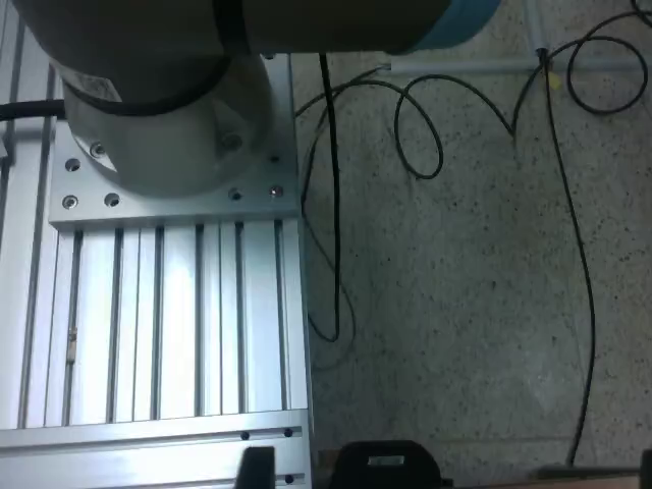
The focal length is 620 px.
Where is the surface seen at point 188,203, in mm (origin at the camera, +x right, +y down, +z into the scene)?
(-100, -32, 461)

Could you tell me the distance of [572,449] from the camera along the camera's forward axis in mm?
1202

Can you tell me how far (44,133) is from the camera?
501 millimetres

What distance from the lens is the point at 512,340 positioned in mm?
1266

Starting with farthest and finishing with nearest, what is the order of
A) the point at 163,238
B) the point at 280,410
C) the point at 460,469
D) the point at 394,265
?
the point at 394,265 > the point at 460,469 > the point at 163,238 > the point at 280,410

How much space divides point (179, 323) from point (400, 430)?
2.777ft

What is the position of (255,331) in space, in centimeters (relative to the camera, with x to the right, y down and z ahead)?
(-5.1, 6.2, 45.2)

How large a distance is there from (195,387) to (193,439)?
0.034 m

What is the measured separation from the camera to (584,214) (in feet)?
4.508

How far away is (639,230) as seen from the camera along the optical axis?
136.8cm

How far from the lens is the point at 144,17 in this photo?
300 millimetres

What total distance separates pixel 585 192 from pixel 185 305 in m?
1.169

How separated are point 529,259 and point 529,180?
0.188 metres

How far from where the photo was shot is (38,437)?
42.2cm

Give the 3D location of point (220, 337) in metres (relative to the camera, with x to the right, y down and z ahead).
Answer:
(-0.076, 0.066, 0.451)

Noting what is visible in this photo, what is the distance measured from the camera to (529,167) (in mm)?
1409

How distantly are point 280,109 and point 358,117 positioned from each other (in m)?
0.969

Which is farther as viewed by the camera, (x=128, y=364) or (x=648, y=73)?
(x=648, y=73)

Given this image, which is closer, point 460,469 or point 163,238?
point 163,238

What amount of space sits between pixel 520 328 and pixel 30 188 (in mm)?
1029

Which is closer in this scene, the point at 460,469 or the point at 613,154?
the point at 460,469

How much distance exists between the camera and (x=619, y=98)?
1.486 metres

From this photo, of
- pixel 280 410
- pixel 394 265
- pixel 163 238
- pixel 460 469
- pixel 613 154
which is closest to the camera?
pixel 280 410
